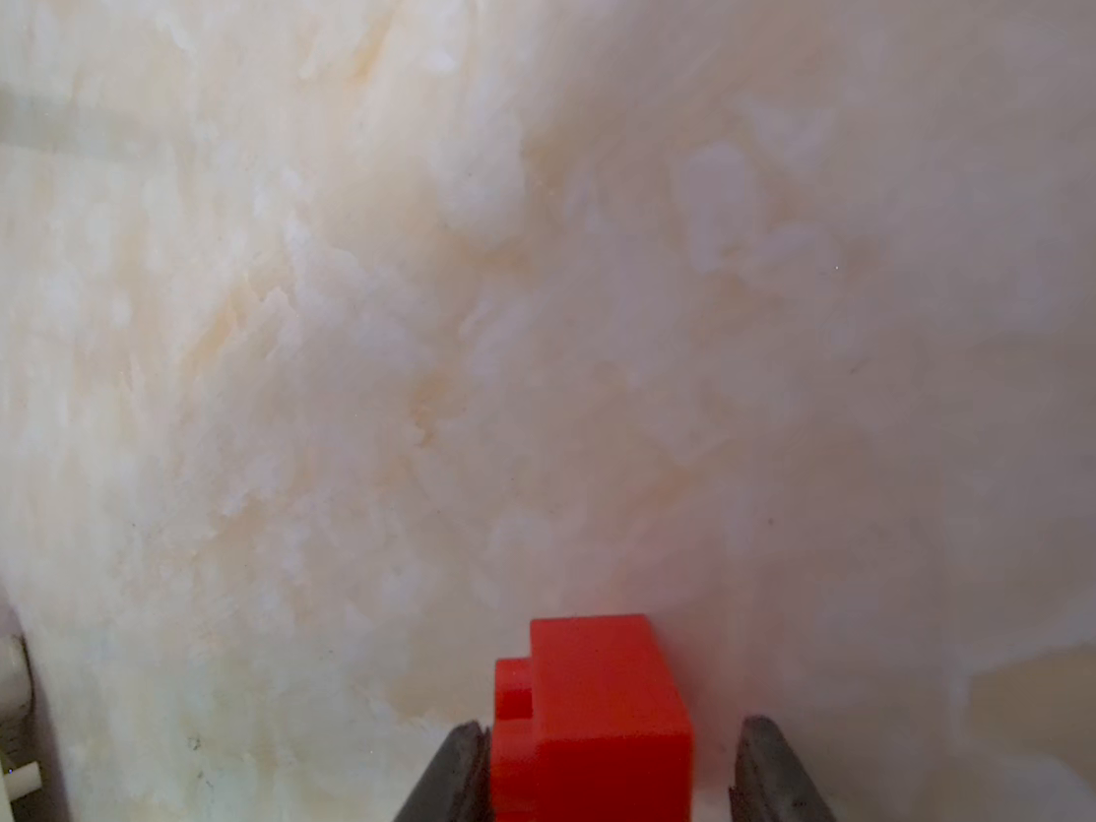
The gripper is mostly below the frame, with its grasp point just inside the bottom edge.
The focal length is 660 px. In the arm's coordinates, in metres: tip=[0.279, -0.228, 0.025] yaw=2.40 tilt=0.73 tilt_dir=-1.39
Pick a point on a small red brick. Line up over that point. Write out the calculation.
Small red brick: pixel (603, 796)
Spot straight below the gripper: (603, 764)
Error right in the image ~ 0.008 m
Error up in the image ~ 0.005 m (as if seen from straight overhead; perspective puts the point's pixel below the landing spot)
Image right, in the arm's axes = (cos(yaw), sin(yaw)) = (cos(2.40), sin(2.40)) = (-0.737, 0.675)
Image up, in the arm's axes = (-sin(yaw), cos(yaw)) = (-0.675, -0.737)
Move = error right * image right + error up * image up = 0.008 * (-0.737, 0.675) + 0.005 * (-0.675, -0.737) = (-0.009, 0.002) m
Goal = tip + move = (0.279, -0.228) + (-0.009, 0.002) = (0.270, -0.226) m
Distance to move = sqrt((-0.009)**2 + 0.002**2) = 0.009 m
Lined up already (within 0.02 m)? 0.009 < 0.02, so yes
